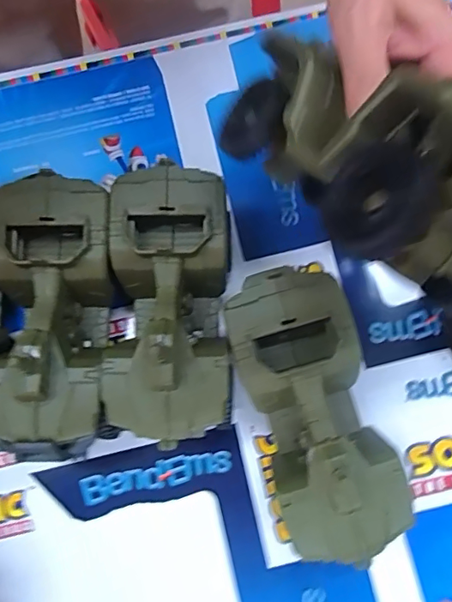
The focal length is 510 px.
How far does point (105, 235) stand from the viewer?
340mm

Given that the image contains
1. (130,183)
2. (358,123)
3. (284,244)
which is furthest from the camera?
(284,244)

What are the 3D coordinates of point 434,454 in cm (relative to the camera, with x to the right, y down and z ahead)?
(15.1, 11.1, 35.8)

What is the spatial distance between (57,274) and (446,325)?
0.919ft

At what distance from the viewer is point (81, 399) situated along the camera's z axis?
315mm

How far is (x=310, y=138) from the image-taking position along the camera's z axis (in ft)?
0.791

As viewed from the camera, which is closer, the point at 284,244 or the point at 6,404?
the point at 6,404

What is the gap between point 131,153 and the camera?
1.377 ft

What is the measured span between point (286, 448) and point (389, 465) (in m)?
0.075

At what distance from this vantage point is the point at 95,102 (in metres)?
0.435

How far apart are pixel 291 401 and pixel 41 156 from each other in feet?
0.932

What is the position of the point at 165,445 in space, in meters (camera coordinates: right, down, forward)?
(-0.038, 0.092, 0.321)

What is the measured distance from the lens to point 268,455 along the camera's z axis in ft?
1.200

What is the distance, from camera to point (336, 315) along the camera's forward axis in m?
0.317

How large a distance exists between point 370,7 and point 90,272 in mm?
221

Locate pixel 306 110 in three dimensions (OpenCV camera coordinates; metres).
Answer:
(0.038, -0.090, 0.241)

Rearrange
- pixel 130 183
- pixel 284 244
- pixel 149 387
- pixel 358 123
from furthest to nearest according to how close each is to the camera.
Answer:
1. pixel 284 244
2. pixel 130 183
3. pixel 149 387
4. pixel 358 123

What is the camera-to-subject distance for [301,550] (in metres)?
0.293

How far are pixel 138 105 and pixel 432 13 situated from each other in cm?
26.2

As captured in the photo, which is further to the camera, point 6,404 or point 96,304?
point 96,304

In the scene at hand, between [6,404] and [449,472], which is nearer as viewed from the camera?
[6,404]

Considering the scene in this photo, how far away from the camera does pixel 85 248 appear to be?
338 millimetres

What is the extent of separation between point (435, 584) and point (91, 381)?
0.274 m
